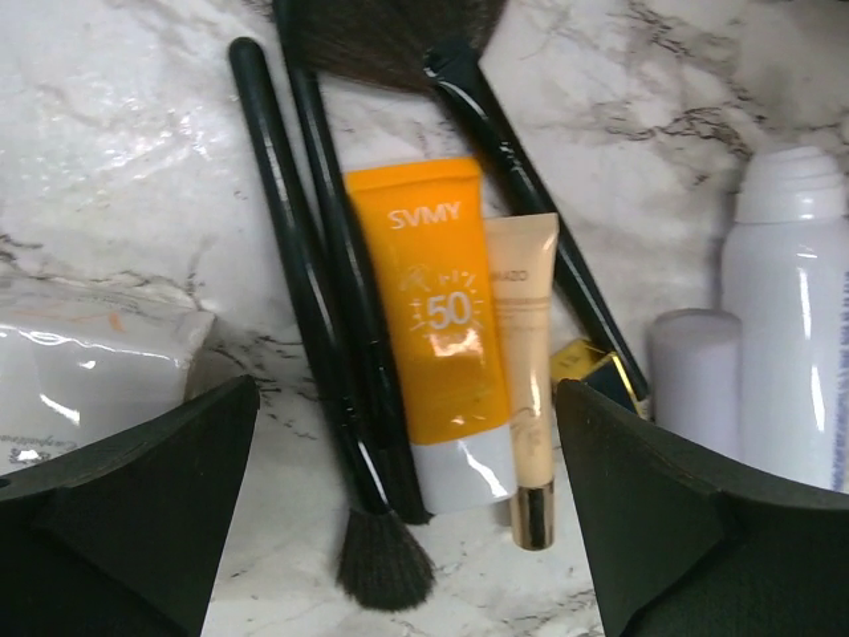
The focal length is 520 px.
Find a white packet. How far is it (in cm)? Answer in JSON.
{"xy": [80, 385], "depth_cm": 11.4}
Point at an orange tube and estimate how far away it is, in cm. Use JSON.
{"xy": [427, 332], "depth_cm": 16.5}
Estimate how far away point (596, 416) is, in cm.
11.5
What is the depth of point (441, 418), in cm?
17.0
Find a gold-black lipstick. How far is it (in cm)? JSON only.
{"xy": [600, 372], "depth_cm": 18.4}
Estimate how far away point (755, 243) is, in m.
0.190
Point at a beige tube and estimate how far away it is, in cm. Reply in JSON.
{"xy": [525, 385], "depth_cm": 18.1}
